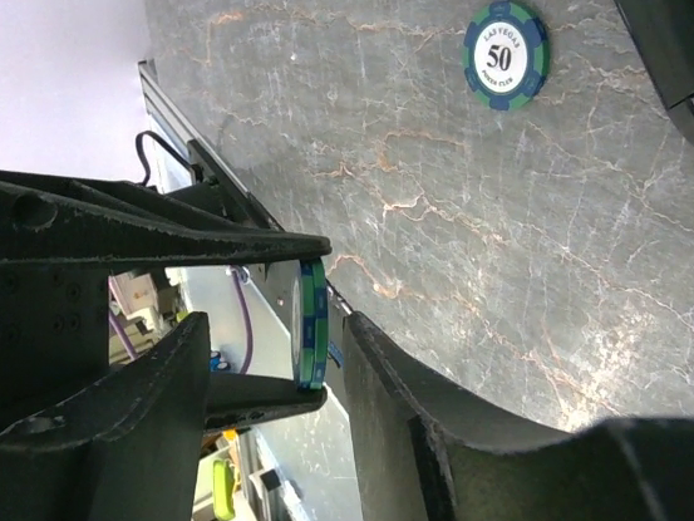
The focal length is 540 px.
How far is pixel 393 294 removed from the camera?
1.151ft

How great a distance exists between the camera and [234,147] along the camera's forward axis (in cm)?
51.4

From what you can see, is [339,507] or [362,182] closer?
[362,182]

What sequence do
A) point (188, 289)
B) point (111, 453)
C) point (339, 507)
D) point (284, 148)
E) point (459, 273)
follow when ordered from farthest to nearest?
1. point (188, 289)
2. point (339, 507)
3. point (284, 148)
4. point (459, 273)
5. point (111, 453)

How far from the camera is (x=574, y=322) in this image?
0.767ft

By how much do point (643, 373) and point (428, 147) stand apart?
133 mm

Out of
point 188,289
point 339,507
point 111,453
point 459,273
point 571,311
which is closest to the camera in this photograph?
point 111,453

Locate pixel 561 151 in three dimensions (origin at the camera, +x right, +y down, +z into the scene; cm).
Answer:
(7.8, -4.0, 21.0)

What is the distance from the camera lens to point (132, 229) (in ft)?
0.419

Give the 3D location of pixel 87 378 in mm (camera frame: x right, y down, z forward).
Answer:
(-86, 39, 170)

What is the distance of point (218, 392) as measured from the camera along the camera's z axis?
0.484 ft

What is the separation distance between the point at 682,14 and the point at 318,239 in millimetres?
104

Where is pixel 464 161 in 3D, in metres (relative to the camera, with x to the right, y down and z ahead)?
(0.053, -0.045, 0.255)

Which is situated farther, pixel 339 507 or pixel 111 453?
pixel 339 507

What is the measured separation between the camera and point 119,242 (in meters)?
0.126

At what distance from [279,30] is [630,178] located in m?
0.252

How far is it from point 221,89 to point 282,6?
0.163 m

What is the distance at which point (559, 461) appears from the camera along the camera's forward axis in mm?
39

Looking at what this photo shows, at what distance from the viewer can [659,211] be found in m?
0.187

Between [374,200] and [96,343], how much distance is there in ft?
0.648

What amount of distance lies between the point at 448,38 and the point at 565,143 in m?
0.070

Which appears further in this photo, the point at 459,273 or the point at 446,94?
the point at 459,273

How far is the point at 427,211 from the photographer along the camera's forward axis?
291mm
